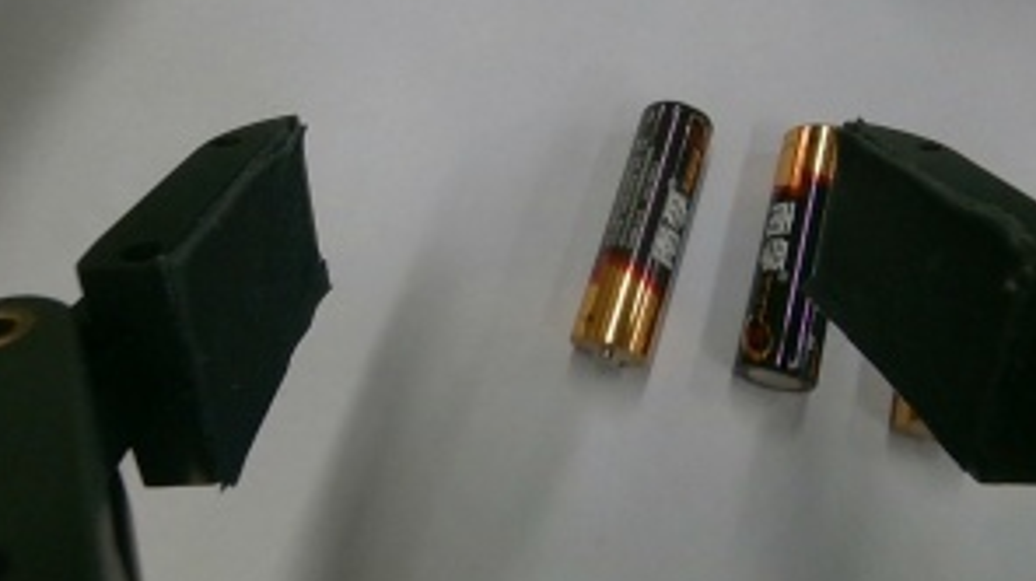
Prompt: Compared to 1 inch, is the small battery at x=624, y=299 wider?
Response: No.

Prompt: How far into the scene is the small battery at x=624, y=299, counting from the camera, in inches? Answer in a sentence.
Response: It's about 5.2 inches away.

